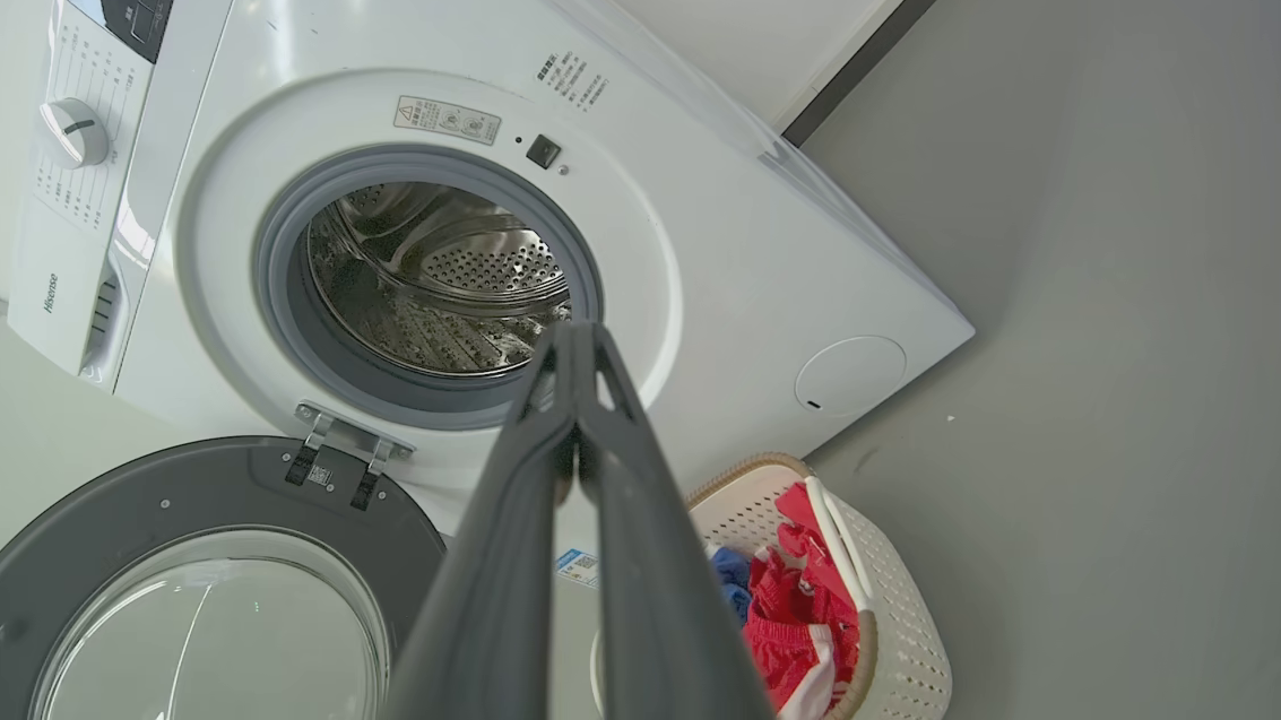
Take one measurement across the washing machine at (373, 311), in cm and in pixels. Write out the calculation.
True span ≈ 95.1 cm
Endpoints: (9, 311), (957, 311)
Span in pixels = 957 - 9 = 948 px
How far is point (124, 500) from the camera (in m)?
0.517
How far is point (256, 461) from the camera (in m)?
0.583
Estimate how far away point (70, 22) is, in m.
0.410
